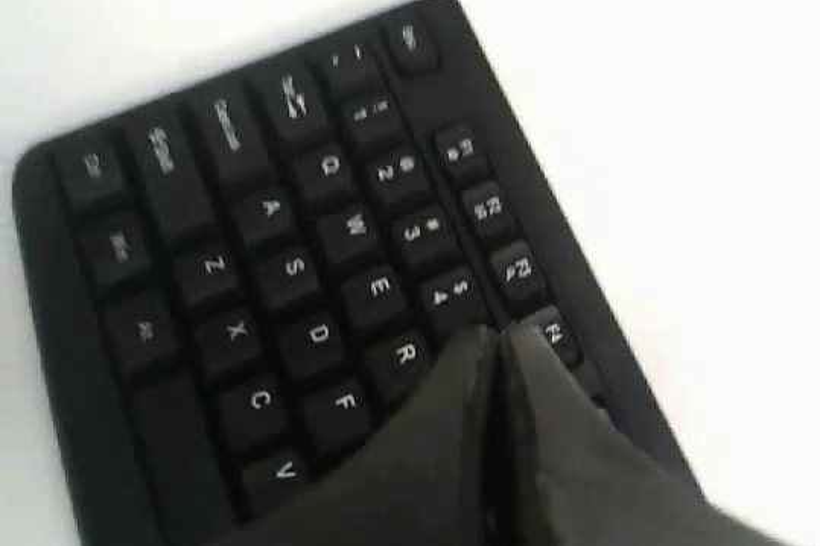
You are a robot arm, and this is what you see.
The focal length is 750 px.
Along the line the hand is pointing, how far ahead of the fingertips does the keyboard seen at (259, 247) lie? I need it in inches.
3.4 in
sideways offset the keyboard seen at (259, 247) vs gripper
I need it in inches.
2.4 in left
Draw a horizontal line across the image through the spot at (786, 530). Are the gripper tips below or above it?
above
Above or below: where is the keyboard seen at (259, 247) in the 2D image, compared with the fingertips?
above
